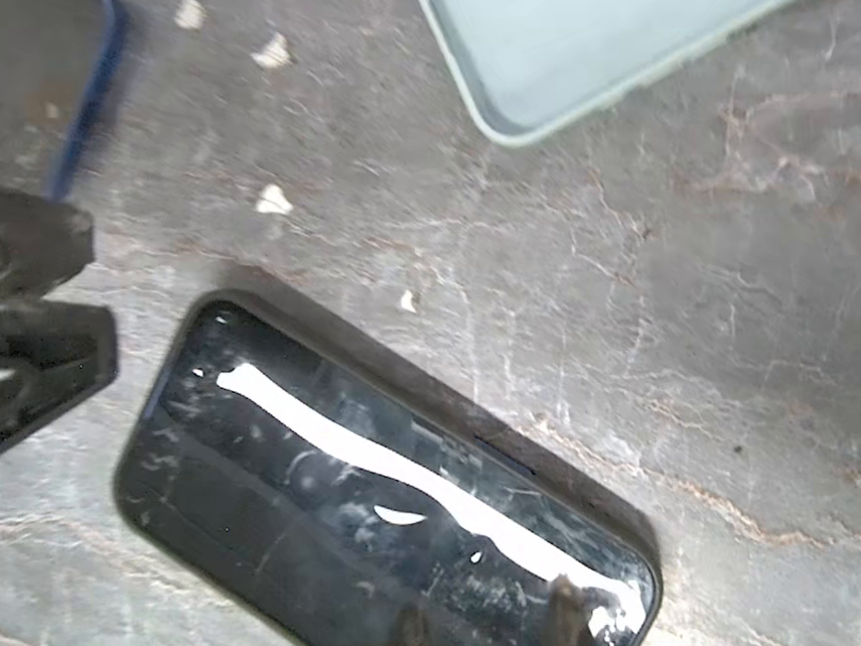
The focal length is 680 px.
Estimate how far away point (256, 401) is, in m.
0.195
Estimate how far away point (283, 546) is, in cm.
19.6
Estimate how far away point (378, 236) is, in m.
0.200
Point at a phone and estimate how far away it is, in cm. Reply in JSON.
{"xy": [341, 511], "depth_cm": 19.4}
